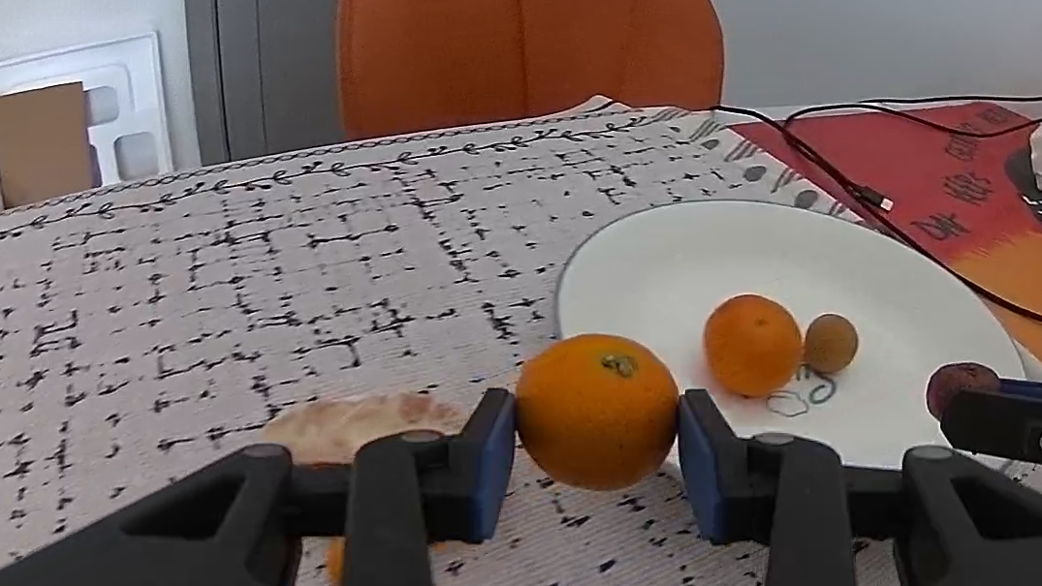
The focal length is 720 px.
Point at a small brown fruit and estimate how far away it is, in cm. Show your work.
Position in the image: (831, 342)
Edge pixels: (831, 314), (831, 374)
Size in the image = 374 - 314 = 60 px
Real size ~ 2.7 cm
Distance from the camera = focal length * real size / size in the image = 720 * 2.7 / 60 = 32.4 cm
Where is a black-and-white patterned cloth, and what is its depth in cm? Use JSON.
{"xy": [28, 368], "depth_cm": 24.6}
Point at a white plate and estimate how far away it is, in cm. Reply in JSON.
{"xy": [647, 281], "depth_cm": 33.3}
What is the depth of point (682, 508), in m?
0.247
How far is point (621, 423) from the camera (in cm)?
13.6
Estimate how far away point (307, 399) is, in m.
0.265
